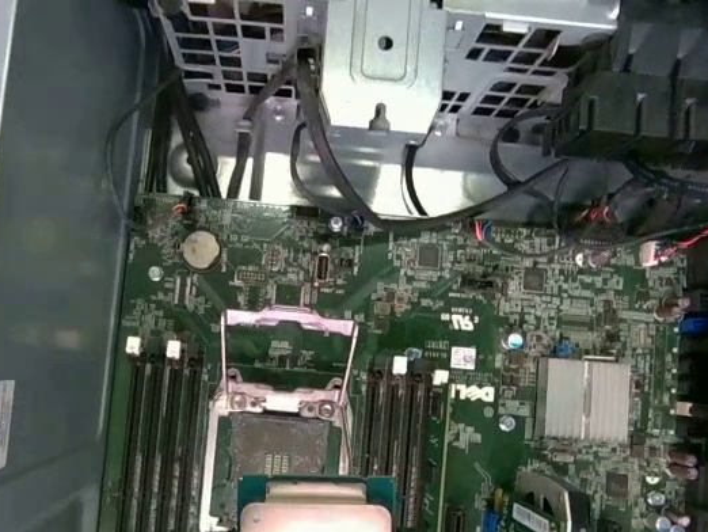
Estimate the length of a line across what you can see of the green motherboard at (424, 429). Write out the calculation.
Real span ≈ 29.7 cm
Opposite edges: (111, 398), (665, 454)
Span in the image = √((665 - 111)² + (454 - 398)²) = 557 px
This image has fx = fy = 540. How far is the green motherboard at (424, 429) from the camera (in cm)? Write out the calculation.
Distance = focal length × real span / span in the image = 540 × 29.7 / 557 = 28.8 cm
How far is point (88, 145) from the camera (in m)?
0.230
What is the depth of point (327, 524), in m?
0.148
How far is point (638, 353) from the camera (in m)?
0.288
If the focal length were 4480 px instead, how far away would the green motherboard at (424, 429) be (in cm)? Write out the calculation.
Distance = focal length × real span / span in the image = 4480 × 29.7 / 557 = 238.9 cm
